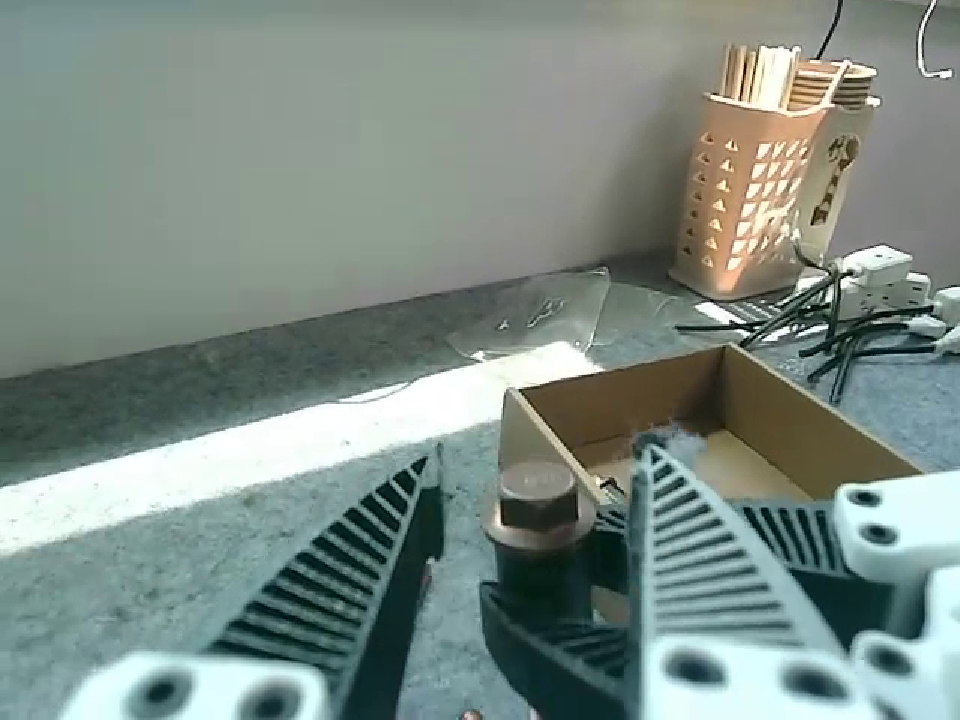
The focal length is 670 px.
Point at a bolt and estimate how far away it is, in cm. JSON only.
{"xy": [537, 491], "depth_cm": 12.6}
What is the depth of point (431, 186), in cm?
51.6
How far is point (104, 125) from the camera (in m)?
0.39
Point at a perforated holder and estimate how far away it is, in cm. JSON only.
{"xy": [752, 150], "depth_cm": 52.6}
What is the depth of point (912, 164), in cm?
82.6
